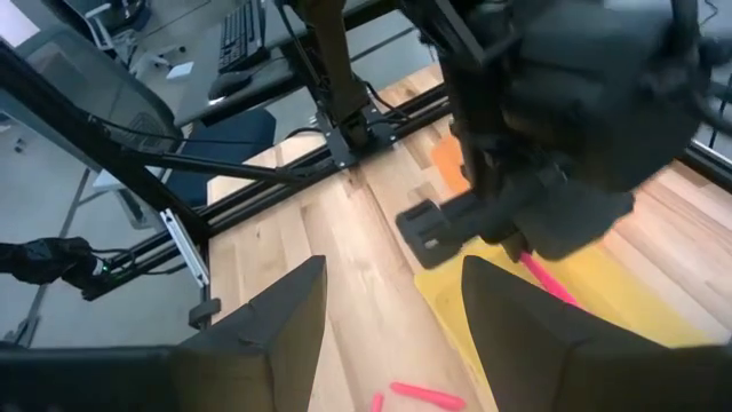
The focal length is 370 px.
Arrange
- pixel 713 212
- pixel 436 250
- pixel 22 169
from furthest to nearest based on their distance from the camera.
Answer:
pixel 22 169
pixel 713 212
pixel 436 250

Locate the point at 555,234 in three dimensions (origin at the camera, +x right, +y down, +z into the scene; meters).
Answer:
(0.122, 0.017, 0.232)

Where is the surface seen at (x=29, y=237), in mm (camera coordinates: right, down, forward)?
(-2692, 238, 2953)

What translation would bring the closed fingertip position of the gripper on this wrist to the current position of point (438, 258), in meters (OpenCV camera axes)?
(0.045, 0.018, 0.159)

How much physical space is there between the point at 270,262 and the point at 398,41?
2572 mm

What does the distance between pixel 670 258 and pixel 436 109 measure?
1.437ft

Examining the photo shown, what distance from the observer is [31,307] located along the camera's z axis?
2308 millimetres

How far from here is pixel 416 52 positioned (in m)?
2.608

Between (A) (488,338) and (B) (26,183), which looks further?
(B) (26,183)

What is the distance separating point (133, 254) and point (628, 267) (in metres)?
0.866

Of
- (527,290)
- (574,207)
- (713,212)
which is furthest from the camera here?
(713,212)

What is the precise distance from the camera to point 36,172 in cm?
375.8

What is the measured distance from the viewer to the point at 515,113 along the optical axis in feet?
0.639

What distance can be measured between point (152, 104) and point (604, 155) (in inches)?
71.64

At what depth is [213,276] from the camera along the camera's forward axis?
0.674m

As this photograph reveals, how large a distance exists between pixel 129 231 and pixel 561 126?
286.6 centimetres

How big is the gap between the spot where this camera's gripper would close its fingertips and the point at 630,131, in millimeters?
123

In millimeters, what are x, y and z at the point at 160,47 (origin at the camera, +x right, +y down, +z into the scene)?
(-2320, -1844, 4212)

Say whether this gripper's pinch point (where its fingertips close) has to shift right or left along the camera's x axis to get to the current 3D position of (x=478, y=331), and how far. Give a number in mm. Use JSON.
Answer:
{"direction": "right", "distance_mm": 19}

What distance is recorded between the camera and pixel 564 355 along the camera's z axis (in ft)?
0.202

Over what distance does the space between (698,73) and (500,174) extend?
113mm

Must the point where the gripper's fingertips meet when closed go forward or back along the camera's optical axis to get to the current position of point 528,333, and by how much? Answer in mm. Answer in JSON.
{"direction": "back", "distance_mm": 38}

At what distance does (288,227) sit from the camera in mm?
684

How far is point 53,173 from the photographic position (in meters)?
3.584

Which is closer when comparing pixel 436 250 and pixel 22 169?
pixel 436 250

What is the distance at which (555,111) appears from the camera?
0.167m

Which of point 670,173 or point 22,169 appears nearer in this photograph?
point 670,173
